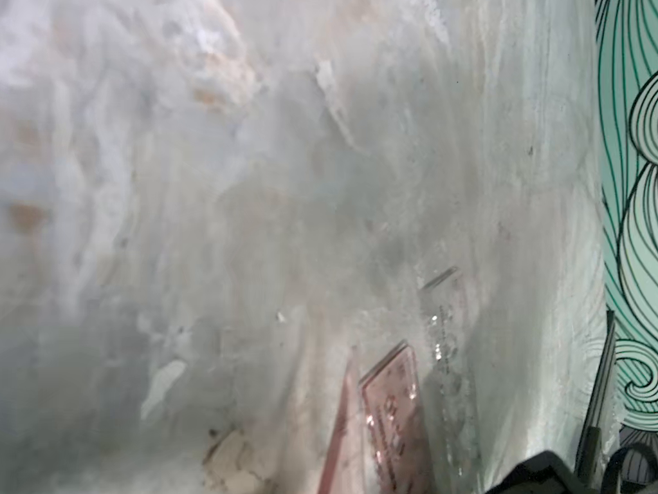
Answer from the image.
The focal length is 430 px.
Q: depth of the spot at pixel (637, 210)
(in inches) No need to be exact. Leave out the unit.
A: 21
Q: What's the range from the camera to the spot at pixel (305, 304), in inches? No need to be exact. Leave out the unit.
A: 4
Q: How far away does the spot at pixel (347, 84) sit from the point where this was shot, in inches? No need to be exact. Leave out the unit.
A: 5
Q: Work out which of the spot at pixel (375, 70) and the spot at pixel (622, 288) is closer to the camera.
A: spot at pixel (375, 70)
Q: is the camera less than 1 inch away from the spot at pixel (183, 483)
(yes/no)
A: No.
